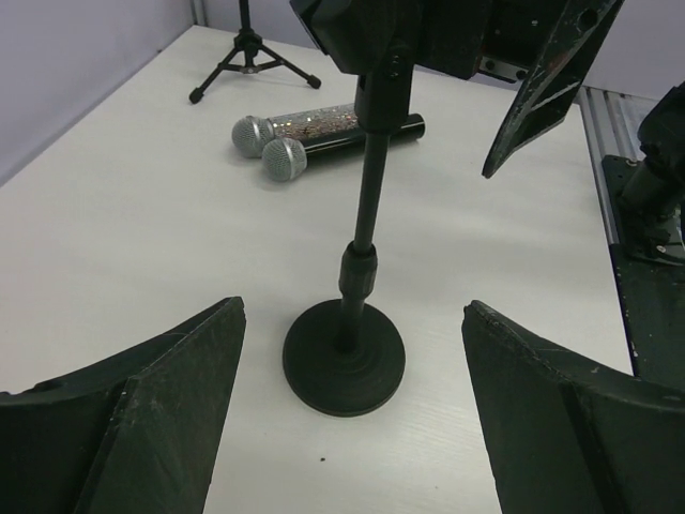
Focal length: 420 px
(1) How far forward is the microphone at (286, 157), measured from the fingertips along where the gripper points (mm)?
Solution: 321 millimetres
(2) is the microphone at (286, 157) left of the jaws
Answer yes or no.
Solution: yes
